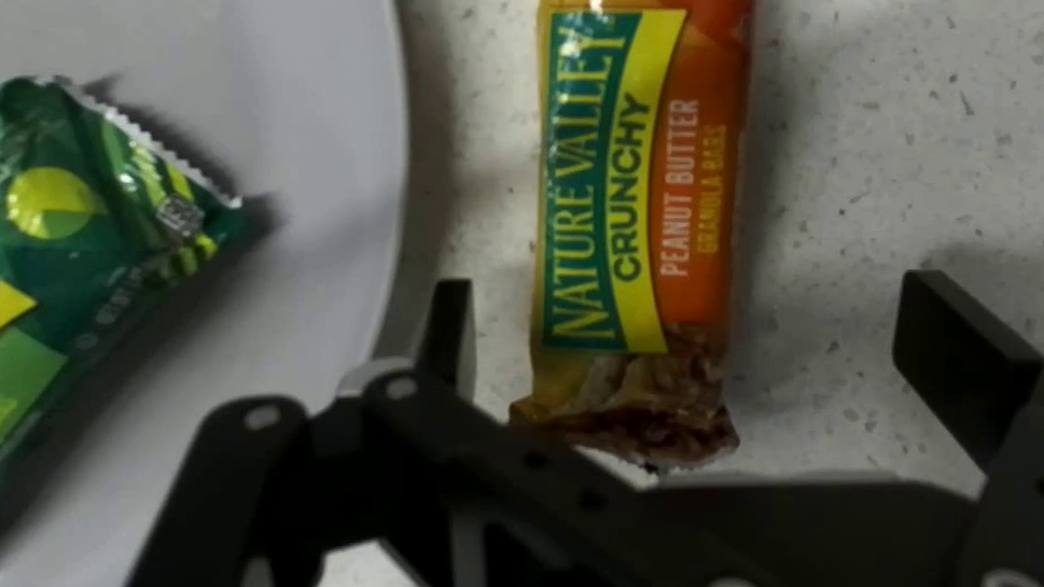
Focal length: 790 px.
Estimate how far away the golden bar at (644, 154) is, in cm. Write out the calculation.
True span ≈ 3.8 cm
Endpoints: (540, 149), (740, 159)
Apparent span = √((740 - 540)² + (159 - 149)²) = 200 px
Depth = focal length · true span / apparent span = 790 · 3.8 / 200 = 15.0 cm
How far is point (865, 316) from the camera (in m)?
0.183
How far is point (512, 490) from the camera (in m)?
0.085
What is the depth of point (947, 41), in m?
0.168
